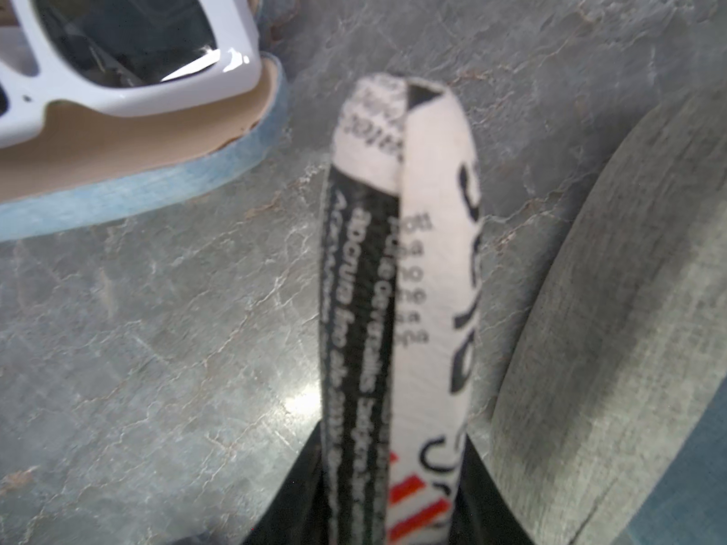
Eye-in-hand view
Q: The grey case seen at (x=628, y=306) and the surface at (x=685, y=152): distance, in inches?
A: 1.7 in
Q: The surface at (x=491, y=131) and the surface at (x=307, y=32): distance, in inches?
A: 3.2 in
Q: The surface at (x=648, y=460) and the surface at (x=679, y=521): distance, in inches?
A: 2.9 in
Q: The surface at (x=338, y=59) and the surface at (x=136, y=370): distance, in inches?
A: 7.3 in
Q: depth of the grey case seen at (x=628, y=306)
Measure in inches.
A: 3.3 in
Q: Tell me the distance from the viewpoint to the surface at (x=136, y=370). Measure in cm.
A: 18.0 cm
